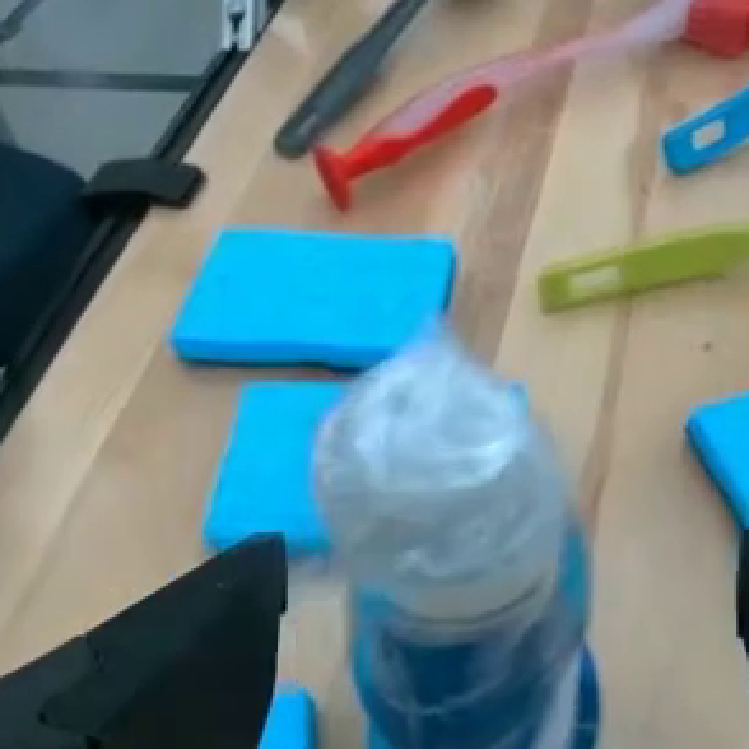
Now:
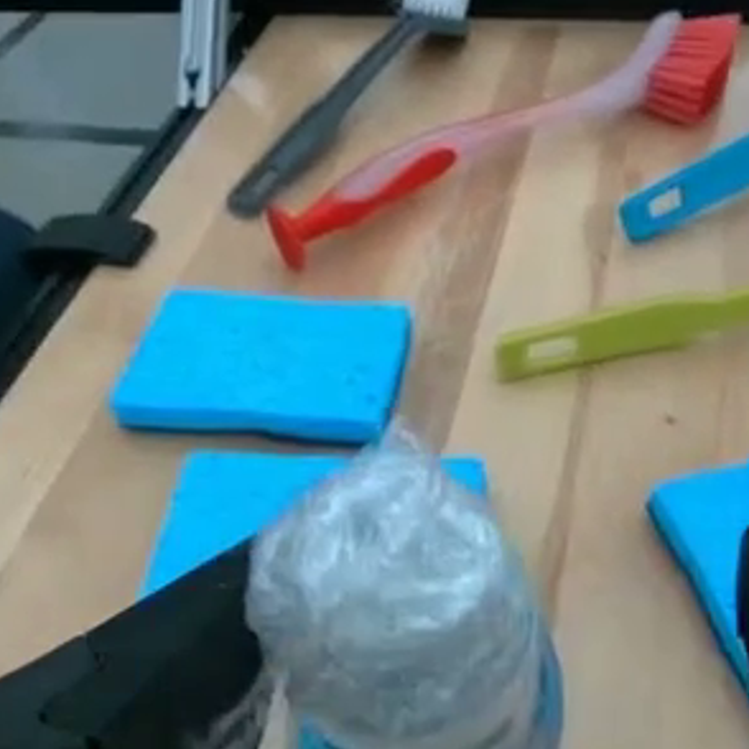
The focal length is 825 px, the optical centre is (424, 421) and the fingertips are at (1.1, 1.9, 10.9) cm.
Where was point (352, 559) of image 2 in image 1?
[396, 431]
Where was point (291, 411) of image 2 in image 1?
[343, 342]
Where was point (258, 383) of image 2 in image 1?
[311, 316]
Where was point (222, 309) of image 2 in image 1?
[273, 246]
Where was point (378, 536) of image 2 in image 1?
[417, 411]
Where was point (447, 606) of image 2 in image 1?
[479, 467]
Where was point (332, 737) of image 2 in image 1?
[385, 590]
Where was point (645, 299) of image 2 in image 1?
[687, 229]
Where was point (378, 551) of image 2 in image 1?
[418, 424]
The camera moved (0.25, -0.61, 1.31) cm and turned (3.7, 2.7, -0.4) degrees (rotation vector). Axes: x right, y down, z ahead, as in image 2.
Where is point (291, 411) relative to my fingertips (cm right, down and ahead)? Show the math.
In image 1: (343, 342)
Lens distortion: small
Without the rotation = (343, 342) rotated by (-3.7, -2.7, 0.4) degrees = (304, 395)
Shift in y = 395 - 411 = -16 px
Pixels from centre = 395 - 421 = -26 px
Depth = (focal length * move down - pixels from centre * move ahead) / shift = (825 * (-0.61) - (-26) * 1.31) / (-16) = (-503.25 - (-34.06)) / (-16) = -469.19 / (-16) = 29.3 cm
Right of the camera = (x - centre x) * depth / focal length = (291 - 424) * 29.3 / 825 = -4.7 cm
Down from the camera = (y - centre y) * depth / focal length = (411 - 421) * 29.3 / 825 = -0.4 cm
Offset = (right, down, depth) - fingertips = (-4.7, -0.4, 29.3) - (1.1, 1.9, 10.9) = (-5.8, -2.3, 18.4) cm
Is that point where the fingertips would close? no
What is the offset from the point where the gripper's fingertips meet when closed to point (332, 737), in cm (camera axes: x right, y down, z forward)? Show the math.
In image 1: (385, 590)
Lens distortion: small
Without the rotation = (385, 590) rotated by (-3.7, -2.7, 0.4) degrees = (344, 647)
Shift in y = 647 - 737 = -90 px
Pixels from centre = 647 - 421 = 226 px
Depth = (focal length * move down - pixels from centre * move ahead) / shift = (825 * (-0.61) - 226 * 1.31) / (-90) = (-503.25 - 296.06) / (-90) = -799.31 / (-90) = 8.9 cm
Right of the camera = (x - centre x) * depth / focal length = (332 - 424) * 8.9 / 825 = -1.0 cm
Down from the camera = (y - centre y) * depth / focal length = (737 - 421) * 8.9 / 825 = 3.4 cm
Offset = (right, down, depth) - fingertips = (-1.0, 3.4, 8.9) - (1.1, 1.9, 10.9) = (-2.1, 1.5, -2.0) cm
Is that point where the fingertips would close? maybe
